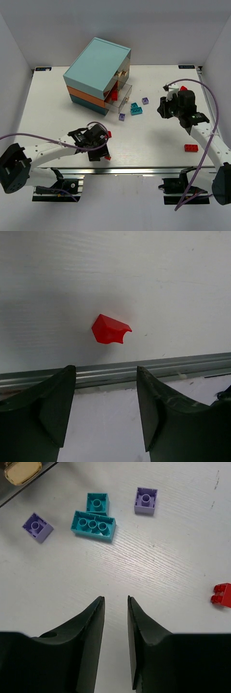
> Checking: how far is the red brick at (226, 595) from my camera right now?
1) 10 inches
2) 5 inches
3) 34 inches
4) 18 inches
1
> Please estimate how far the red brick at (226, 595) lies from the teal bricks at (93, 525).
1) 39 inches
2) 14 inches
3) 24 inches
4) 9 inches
4
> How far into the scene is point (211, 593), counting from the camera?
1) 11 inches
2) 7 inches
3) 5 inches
1
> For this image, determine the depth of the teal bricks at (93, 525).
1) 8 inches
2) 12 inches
2
